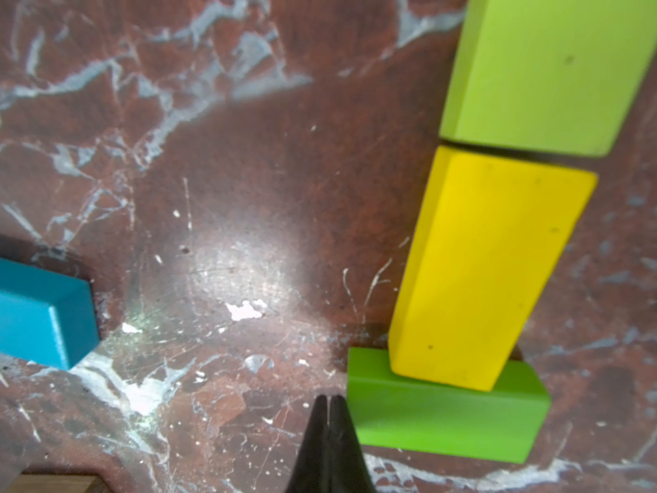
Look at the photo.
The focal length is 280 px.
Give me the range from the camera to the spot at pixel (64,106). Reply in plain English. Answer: I'd say 7.9 cm.
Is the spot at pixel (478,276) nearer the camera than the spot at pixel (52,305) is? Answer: Yep
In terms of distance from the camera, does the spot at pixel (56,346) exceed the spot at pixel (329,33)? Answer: Yep
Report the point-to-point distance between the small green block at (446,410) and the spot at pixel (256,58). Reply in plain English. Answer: approx 10.8 cm
